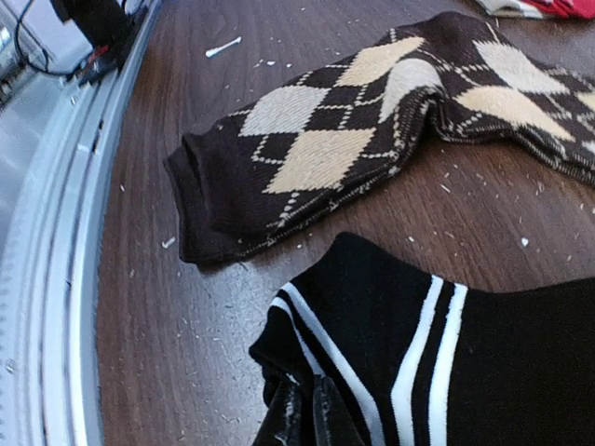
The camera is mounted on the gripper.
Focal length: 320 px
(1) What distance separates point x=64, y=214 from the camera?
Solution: 18.7 centimeters
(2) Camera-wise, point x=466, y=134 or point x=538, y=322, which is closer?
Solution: Point x=538, y=322
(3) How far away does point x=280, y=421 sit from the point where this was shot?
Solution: 6.7 centimeters
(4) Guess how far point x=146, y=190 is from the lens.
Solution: 16.8 centimeters
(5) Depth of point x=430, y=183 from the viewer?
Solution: 12.1 centimeters
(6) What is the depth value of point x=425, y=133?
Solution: 13.2 centimeters
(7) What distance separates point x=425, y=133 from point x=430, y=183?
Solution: 2.8 centimeters
